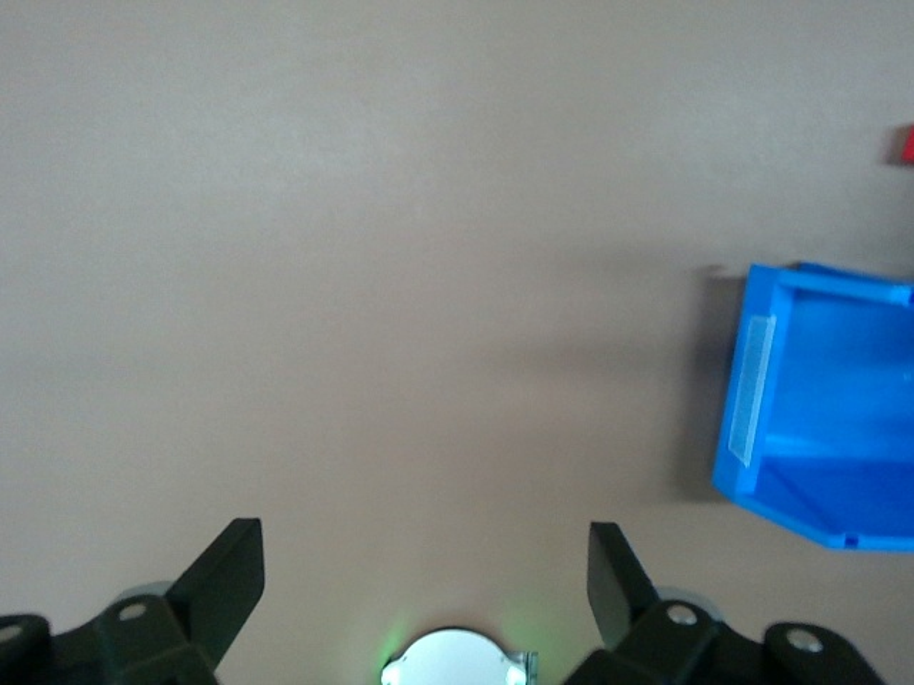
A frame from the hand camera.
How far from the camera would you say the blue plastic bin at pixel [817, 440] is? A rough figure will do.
~24 in.
